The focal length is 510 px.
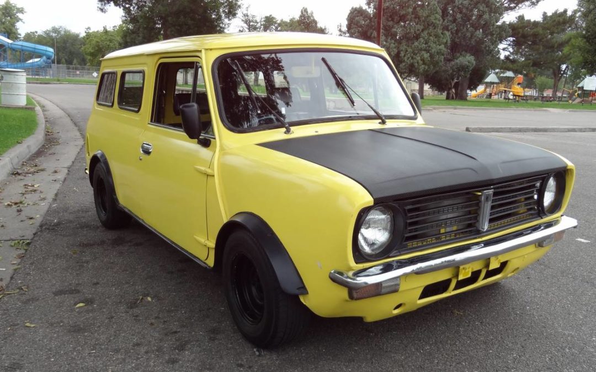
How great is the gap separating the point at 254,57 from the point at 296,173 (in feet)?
3.96

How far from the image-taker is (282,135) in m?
3.18

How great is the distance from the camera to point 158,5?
26969 millimetres

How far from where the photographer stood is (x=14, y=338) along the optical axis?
3047 millimetres

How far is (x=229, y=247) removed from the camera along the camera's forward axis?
115 inches

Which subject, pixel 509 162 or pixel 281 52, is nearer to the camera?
pixel 509 162

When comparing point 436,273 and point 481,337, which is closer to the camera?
point 436,273

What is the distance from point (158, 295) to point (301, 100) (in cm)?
170

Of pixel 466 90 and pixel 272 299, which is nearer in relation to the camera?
pixel 272 299

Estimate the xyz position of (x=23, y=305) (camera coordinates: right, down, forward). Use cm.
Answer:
(-187, 82, 349)

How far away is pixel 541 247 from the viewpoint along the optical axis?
3.04 meters

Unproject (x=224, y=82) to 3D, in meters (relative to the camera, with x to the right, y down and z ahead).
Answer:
(-0.47, -0.67, 3.30)

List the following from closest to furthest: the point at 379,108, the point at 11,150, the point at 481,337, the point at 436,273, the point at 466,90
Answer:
the point at 436,273, the point at 481,337, the point at 379,108, the point at 11,150, the point at 466,90

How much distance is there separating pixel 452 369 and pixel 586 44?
40.3 meters

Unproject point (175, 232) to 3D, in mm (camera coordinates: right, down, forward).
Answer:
(-864, 328, 3621)

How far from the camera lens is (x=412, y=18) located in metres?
35.8

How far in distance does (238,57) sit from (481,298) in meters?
2.33

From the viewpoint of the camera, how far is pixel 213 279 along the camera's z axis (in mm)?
3920

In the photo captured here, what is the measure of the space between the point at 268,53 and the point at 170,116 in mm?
1073

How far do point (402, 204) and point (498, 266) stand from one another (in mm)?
819

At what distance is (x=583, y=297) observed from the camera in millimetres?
3611

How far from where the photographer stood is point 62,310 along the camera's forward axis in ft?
11.2

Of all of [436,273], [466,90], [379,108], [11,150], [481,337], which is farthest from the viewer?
[466,90]
